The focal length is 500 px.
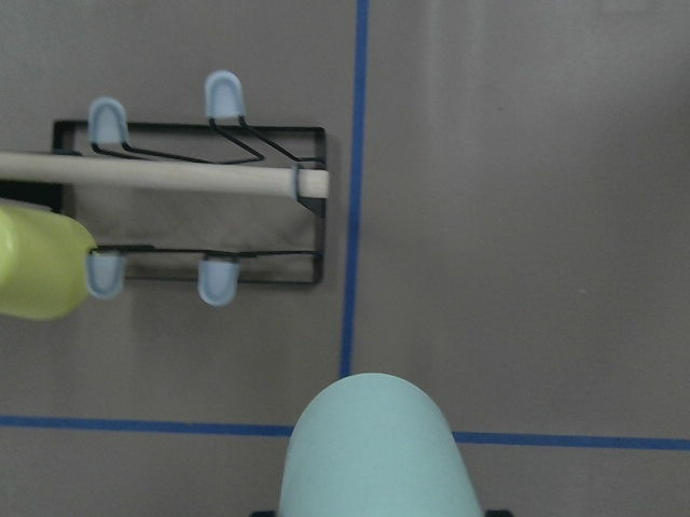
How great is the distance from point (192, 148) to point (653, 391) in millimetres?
462

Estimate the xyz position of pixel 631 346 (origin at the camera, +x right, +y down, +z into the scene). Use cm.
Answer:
(25.5, 7.6, 44.5)

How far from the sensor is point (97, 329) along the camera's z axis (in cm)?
43.6

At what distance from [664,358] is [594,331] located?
69mm

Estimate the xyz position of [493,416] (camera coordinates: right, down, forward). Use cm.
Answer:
(13.2, 13.9, 44.6)

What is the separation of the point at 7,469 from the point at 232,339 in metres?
0.232

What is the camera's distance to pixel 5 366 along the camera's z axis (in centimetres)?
43.6

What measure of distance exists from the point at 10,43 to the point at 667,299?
61.5 centimetres

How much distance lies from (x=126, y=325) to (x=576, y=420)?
40.7 cm

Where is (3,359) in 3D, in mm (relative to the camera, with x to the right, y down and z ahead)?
(-299, 86, 436)

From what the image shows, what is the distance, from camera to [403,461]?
14.1cm

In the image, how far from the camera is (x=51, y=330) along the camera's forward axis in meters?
0.435

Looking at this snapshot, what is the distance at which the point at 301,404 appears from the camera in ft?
1.451

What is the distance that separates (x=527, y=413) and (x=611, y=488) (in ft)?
0.347

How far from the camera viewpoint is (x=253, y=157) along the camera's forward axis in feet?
1.416

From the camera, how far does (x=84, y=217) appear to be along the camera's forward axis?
430mm

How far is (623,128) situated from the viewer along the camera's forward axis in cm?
43.6

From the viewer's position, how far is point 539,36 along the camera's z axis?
431 millimetres
